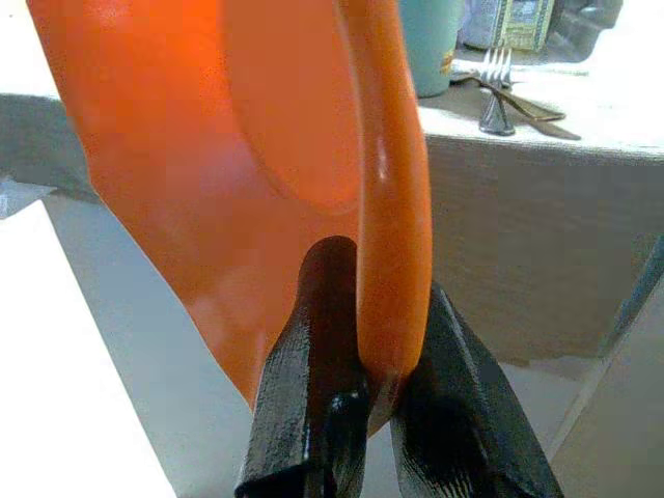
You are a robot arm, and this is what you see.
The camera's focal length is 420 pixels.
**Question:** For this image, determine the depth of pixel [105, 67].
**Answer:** Roughly 17 cm from the viewpoint.

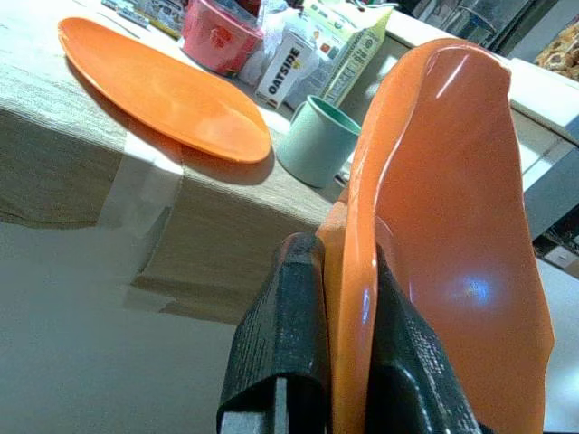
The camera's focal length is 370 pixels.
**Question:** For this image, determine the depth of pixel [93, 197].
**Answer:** Roughly 30 cm from the viewpoint.

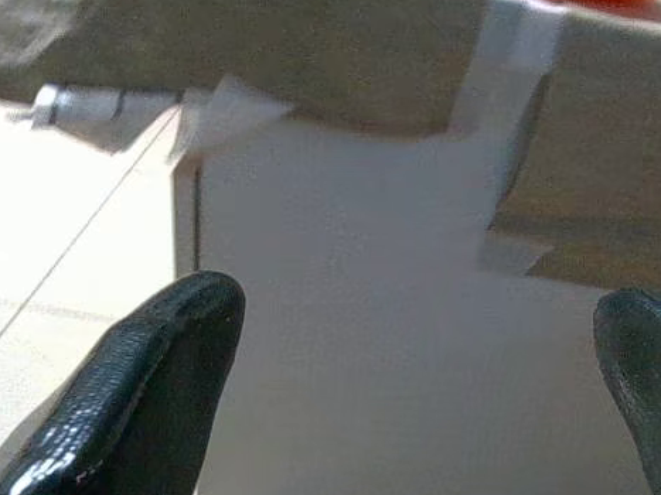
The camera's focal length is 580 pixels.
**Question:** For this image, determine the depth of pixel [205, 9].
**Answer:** Roughly 33 cm from the viewpoint.

